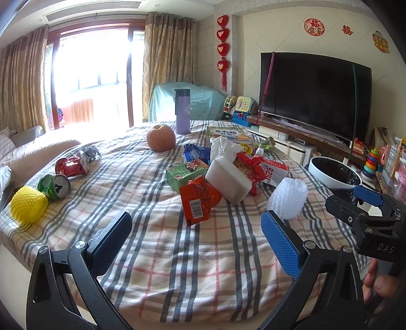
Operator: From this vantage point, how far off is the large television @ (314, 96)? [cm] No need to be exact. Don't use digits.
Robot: One hundred two centimetres
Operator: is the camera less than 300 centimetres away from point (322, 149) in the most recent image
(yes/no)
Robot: Yes
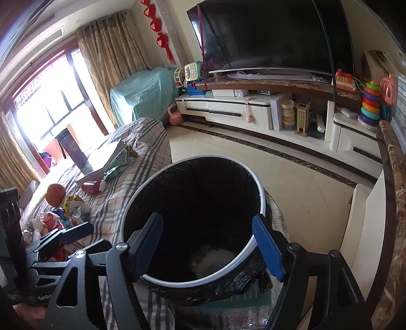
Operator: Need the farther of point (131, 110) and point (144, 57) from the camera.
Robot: Point (144, 57)
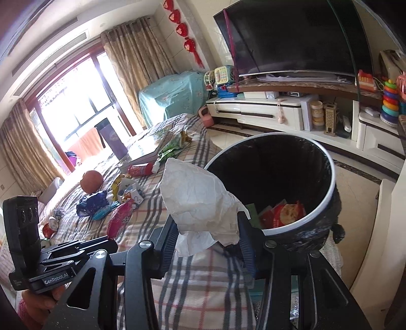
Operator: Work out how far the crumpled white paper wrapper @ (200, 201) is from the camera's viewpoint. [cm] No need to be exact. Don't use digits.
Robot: Ten centimetres
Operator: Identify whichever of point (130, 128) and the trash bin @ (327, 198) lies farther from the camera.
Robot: Point (130, 128)
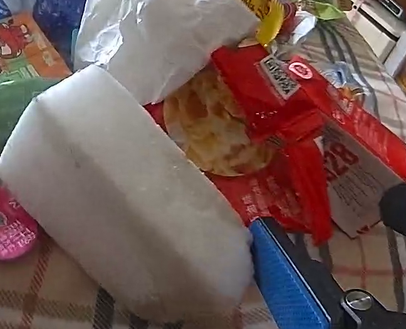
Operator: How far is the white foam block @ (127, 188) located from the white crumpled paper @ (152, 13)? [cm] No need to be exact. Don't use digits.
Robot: Six centimetres
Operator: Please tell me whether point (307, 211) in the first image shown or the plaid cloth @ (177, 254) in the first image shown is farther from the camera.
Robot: Point (307, 211) in the first image shown
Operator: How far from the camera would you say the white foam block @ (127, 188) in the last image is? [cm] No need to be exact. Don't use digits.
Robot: Ten centimetres
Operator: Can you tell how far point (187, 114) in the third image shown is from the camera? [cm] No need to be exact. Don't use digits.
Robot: Seventy-one centimetres
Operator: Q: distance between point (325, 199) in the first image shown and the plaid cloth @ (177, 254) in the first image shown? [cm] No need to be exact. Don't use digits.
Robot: Thirty-two centimetres
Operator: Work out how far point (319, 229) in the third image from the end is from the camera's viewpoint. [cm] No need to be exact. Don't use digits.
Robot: Fifty-three centimetres
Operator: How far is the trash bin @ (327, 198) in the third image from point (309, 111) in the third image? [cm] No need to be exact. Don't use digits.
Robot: Ninety-seven centimetres
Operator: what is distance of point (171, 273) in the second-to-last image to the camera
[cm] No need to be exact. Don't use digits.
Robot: Sixteen centimetres
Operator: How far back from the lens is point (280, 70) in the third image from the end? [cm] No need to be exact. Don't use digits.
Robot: Eighty-one centimetres
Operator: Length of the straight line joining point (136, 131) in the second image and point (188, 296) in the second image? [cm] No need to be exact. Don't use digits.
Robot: Fifty-seven centimetres
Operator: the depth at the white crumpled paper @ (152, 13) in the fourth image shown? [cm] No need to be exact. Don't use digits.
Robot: Twelve centimetres
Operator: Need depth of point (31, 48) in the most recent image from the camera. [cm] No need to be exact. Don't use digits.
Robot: Fifteen centimetres
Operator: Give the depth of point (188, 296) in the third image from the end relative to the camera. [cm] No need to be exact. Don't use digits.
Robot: Twelve centimetres
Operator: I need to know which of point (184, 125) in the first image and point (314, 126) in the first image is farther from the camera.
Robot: Point (314, 126) in the first image
